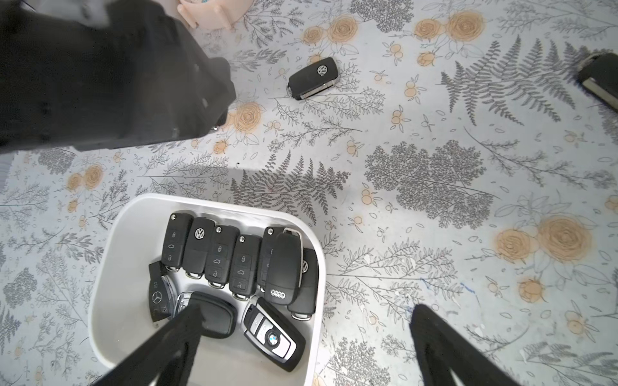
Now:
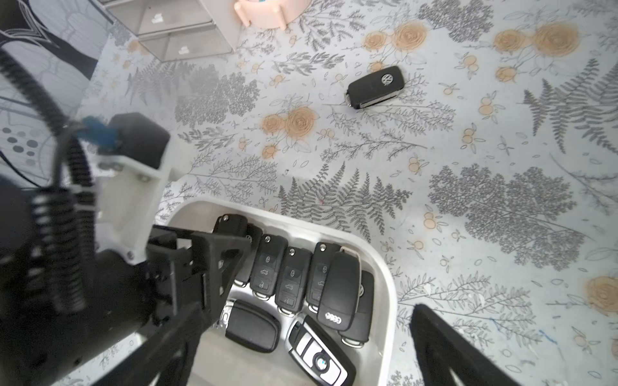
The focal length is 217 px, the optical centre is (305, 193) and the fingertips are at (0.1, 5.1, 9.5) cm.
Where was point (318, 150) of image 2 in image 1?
[266, 142]
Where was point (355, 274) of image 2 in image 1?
[296, 252]
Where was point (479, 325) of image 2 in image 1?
[411, 285]
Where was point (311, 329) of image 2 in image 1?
[263, 309]
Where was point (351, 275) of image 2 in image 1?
[293, 252]
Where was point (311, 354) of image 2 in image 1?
[263, 332]
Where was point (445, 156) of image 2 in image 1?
[377, 137]
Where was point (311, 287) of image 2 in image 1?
[260, 269]
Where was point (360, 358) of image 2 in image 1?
[309, 330]
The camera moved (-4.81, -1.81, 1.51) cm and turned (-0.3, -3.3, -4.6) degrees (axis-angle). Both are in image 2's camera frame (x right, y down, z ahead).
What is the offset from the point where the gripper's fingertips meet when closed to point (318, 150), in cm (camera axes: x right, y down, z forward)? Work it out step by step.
In image 1: (266, 142)
Lens distortion: small
Corrected for the turn = (266, 142) rotated by (0.3, 3.3, 4.6) degrees = (283, 139)
Disparity in x = 283 - 318 = -35 px
Pixels from centre = 283 - 305 = -22 px
Depth = (focal length * move right - pixels from centre * move ahead) / disparity = (217 * (-4.81) - (-22) * 1.51) / (-35) = (-1043.77 - (-33.22)) / (-35) = -1010.55 / (-35) = 28.9 cm
Right of the camera ~ 1.7 cm
Down from the camera ~ -5.3 cm
From the fingertips = (right, down, depth) - fingertips = (1.7, -5.3, 28.9) - (0.1, 5.1, 9.5) = (1.6, -10.4, 19.4) cm
Between the fingers? no
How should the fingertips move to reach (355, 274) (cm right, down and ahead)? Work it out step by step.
In image 1: (296, 252)
Lens distortion: small
Corrected for the turn = (296, 252) rotated by (0.3, 3.3, 4.6) degrees = (304, 250)
Disparity in x = 304 - 355 = -51 px
Pixels from centre = 304 - 305 = -1 px
Depth = (focal length * move right - pixels from centre * move ahead) / disparity = (217 * (-4.81) - (-1) * 1.51) / (-51) = (-1043.77 - (-1.51)) / (-51) = -1042.26 / (-51) = 20.4 cm
Right of the camera ~ 4.7 cm
Down from the camera ~ 7.2 cm
From the fingertips = (right, down, depth) - fingertips = (4.7, 7.2, 20.4) - (0.1, 5.1, 9.5) = (4.6, 2.1, 10.9) cm
Between the fingers? no
